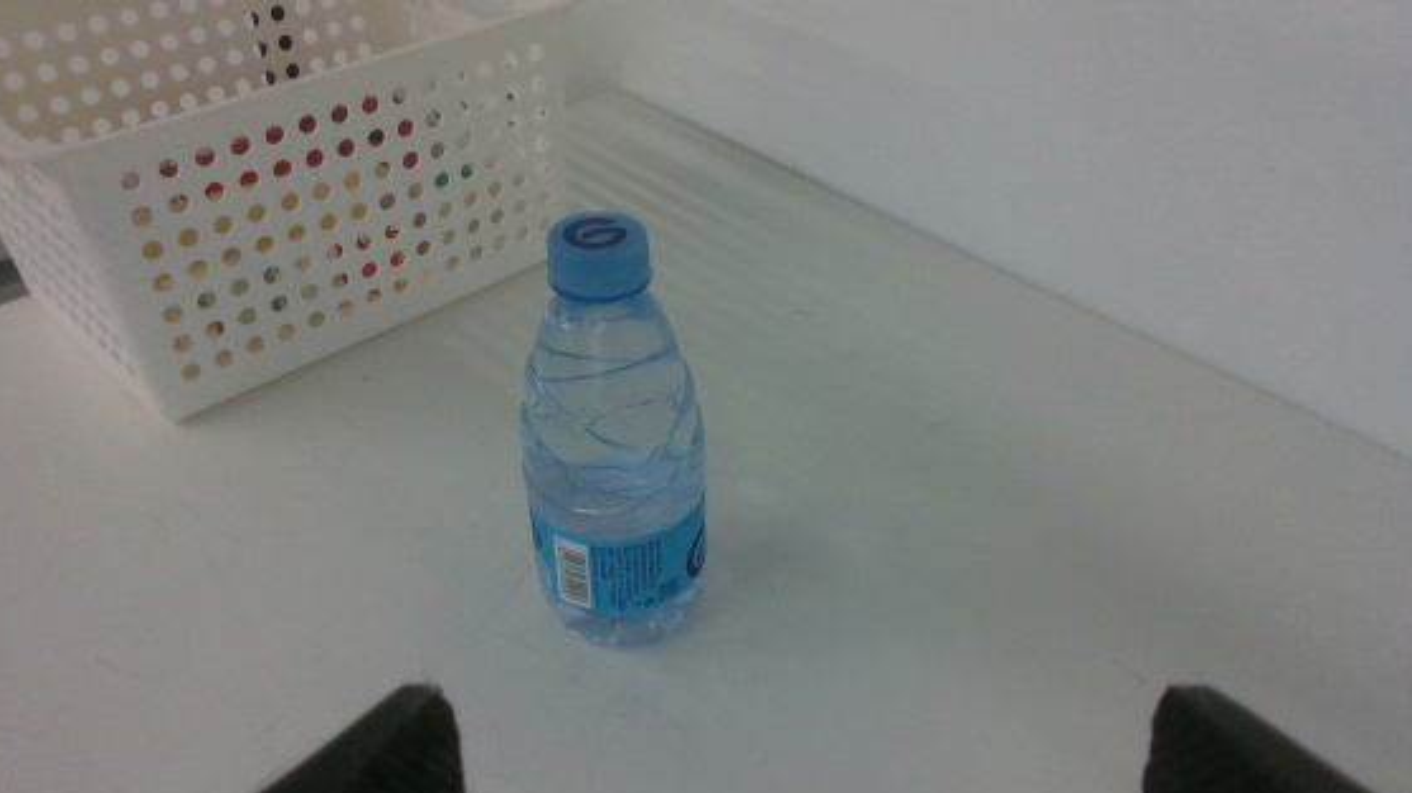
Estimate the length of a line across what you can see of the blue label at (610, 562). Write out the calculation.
Physical size ≈ 6.1 cm
Edges: (539, 568), (706, 555)
Size in pixels = sqrt((706 - 539)^2 + (568 - 555)^2) = 168 px
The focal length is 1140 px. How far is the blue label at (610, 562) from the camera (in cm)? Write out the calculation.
Depth = focal length * physical size / size in pixels = 1140 * 6.1 / 168 = 41.4 cm
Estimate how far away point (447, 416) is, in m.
0.54
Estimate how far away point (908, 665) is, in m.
0.43
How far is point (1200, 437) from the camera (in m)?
0.55
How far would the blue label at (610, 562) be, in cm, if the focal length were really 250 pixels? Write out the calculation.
Depth = focal length * physical size / size in pixels = 250 * 6.1 / 168 = 9.1 cm
